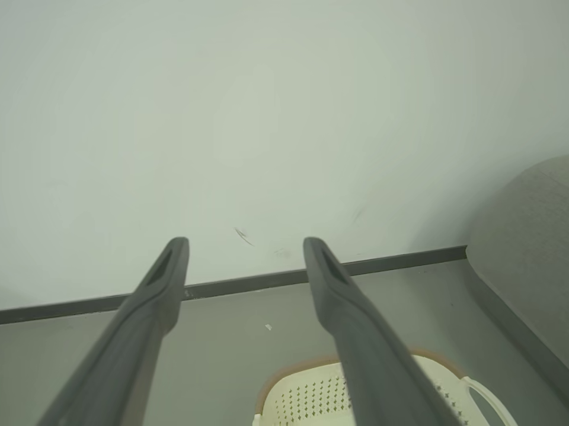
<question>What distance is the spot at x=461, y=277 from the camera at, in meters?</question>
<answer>roughly 0.720 m</answer>
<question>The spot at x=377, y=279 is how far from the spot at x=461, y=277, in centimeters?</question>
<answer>roughly 19.3 cm</answer>
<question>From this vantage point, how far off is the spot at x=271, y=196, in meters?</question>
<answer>roughly 0.562 m</answer>
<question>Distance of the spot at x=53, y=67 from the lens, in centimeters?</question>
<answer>roughly 36.8 cm</answer>
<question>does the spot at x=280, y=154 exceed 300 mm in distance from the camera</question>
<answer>yes</answer>
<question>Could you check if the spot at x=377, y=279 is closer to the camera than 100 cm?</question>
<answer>yes</answer>
